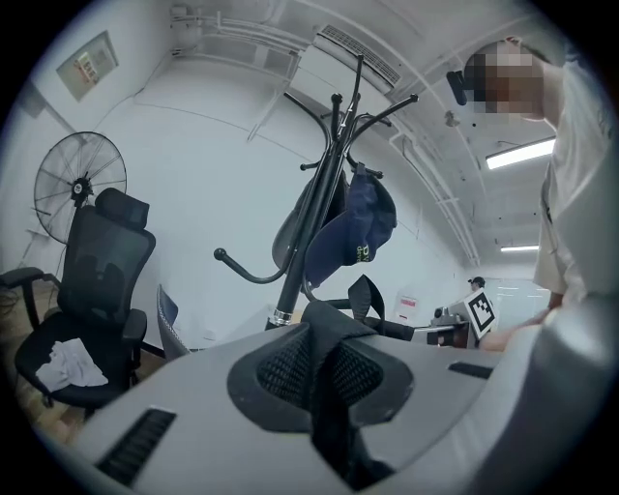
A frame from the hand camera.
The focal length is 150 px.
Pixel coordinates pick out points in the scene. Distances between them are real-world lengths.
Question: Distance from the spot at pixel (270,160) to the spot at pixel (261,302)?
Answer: 120.9 centimeters

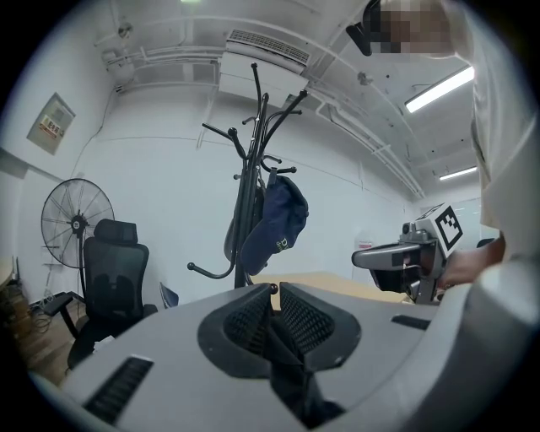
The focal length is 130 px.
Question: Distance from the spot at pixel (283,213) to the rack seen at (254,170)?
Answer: 15.1 centimeters

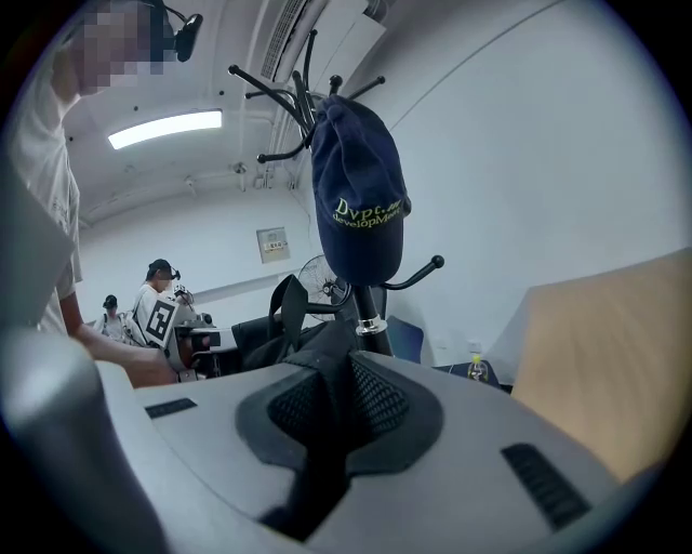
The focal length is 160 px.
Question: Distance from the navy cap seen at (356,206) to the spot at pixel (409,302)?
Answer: 130.6 centimeters

